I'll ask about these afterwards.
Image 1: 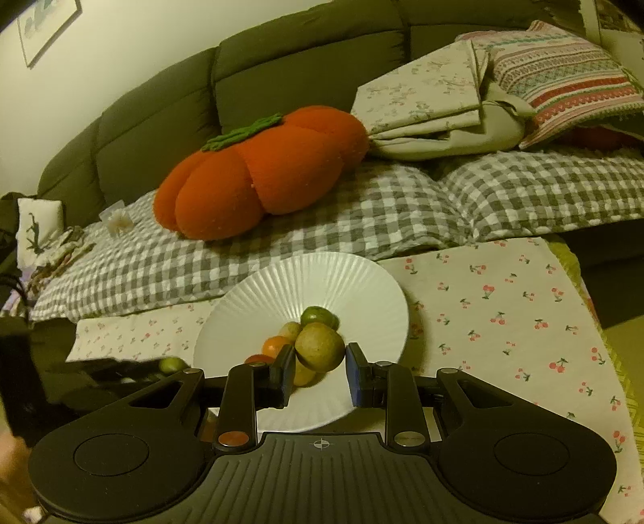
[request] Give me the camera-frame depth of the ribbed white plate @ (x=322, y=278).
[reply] Around 33.1 centimetres.
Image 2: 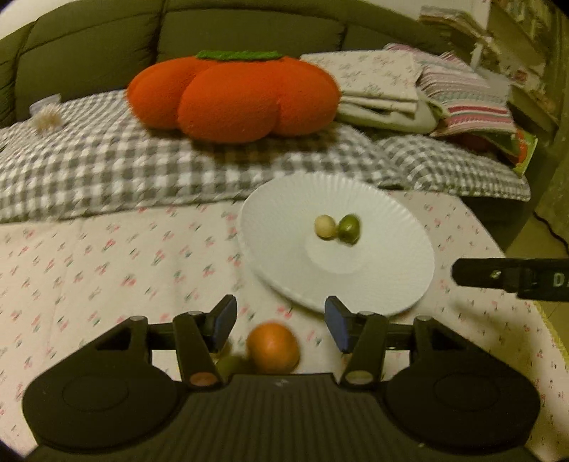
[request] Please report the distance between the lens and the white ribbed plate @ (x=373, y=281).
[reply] Around 25.2 centimetres.
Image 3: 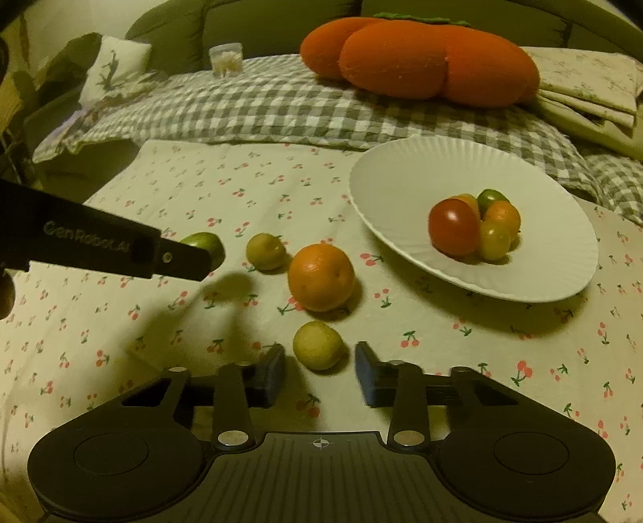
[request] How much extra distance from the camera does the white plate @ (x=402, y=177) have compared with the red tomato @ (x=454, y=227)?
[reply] Around 7.7 centimetres.
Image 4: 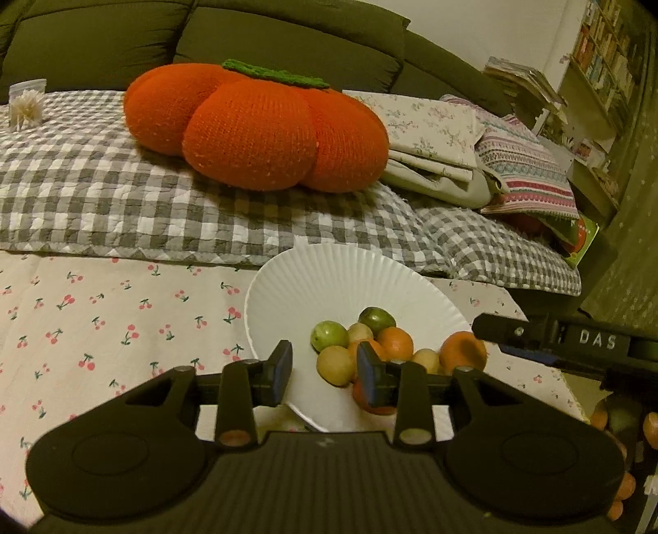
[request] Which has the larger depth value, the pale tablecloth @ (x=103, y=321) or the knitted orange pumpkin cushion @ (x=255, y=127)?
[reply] The knitted orange pumpkin cushion.
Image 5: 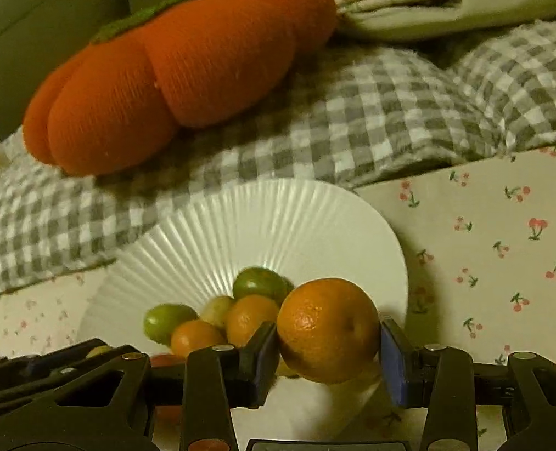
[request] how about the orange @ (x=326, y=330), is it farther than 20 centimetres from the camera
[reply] No.
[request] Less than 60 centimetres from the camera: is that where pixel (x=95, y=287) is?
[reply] Yes.
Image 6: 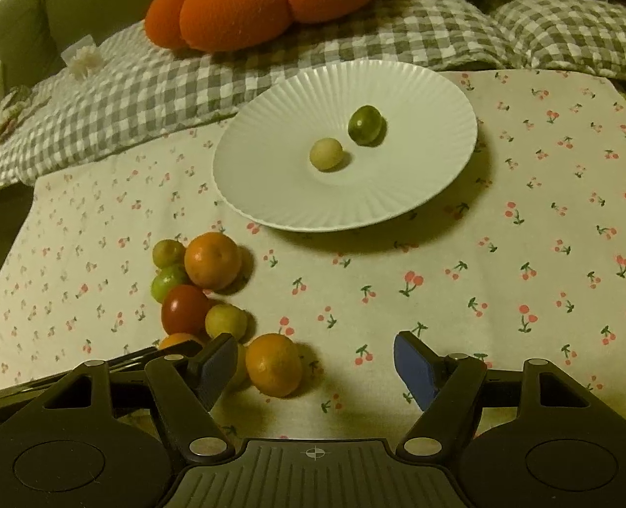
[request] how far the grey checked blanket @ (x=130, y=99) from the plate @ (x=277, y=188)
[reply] Around 29.2 centimetres.
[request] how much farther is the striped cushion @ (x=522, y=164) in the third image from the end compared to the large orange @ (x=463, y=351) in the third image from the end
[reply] Around 31.0 centimetres.
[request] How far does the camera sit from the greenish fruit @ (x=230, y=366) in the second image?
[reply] Around 17.3 centimetres.
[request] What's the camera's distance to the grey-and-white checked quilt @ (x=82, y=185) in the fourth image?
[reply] Around 21.8 centimetres.
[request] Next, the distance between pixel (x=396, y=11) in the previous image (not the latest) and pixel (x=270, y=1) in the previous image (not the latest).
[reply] Around 16.3 centimetres.
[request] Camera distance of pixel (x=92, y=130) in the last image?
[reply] Around 42.5 centimetres.
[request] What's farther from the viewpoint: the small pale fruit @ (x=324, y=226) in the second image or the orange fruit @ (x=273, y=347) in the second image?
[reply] The small pale fruit.
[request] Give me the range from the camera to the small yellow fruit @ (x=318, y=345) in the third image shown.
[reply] Around 14.1 centimetres.
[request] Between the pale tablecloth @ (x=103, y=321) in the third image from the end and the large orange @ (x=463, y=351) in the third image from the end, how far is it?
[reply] Around 28.2 centimetres.
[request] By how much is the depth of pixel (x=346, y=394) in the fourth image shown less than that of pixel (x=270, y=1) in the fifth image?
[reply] 10.6 centimetres.
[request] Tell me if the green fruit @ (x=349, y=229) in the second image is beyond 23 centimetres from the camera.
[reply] Yes.
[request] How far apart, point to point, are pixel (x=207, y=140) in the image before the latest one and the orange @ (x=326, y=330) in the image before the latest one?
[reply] Around 26.9 centimetres.
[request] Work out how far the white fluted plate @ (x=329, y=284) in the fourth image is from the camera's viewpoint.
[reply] Around 28.4 centimetres.
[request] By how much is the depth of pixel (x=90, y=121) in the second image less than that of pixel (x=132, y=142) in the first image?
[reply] 43.5 centimetres.
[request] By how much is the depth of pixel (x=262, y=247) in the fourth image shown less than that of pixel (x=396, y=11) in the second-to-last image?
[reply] 10.6 centimetres.
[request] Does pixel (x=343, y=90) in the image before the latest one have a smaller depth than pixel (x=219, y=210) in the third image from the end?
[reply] No.
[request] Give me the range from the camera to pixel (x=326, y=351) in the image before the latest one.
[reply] Around 12.3 centimetres.
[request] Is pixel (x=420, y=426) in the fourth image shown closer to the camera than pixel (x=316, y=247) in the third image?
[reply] Yes.
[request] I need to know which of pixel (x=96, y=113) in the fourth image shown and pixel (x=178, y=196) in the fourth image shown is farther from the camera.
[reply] Pixel (x=96, y=113) in the fourth image shown.
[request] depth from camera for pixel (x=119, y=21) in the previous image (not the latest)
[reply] Around 39.7 centimetres.
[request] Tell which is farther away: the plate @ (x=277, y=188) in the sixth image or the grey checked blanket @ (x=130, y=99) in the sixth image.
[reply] The grey checked blanket.
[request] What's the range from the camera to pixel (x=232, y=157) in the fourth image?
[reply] Around 24.4 centimetres.
